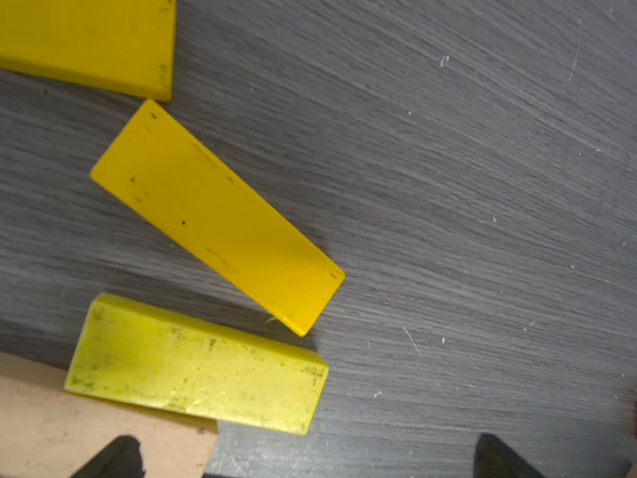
**I'm curious how long the long yellow block seen at (x=151, y=357) is. [m] Return JSON.**
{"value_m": 0.088}

